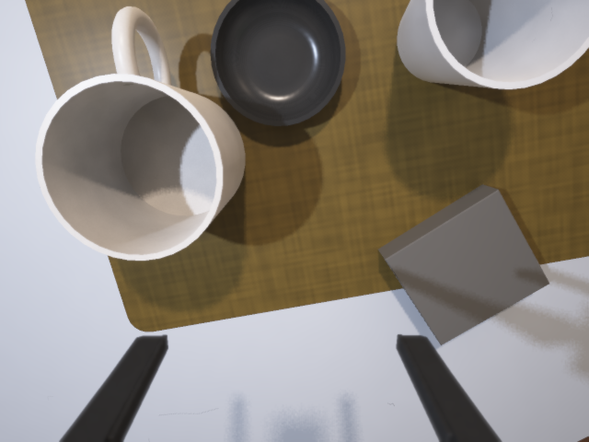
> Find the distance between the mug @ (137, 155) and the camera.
0.261 meters or so.
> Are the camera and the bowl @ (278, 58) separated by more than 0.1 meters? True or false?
True
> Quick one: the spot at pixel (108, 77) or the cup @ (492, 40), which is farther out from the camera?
The cup @ (492, 40) is more distant.
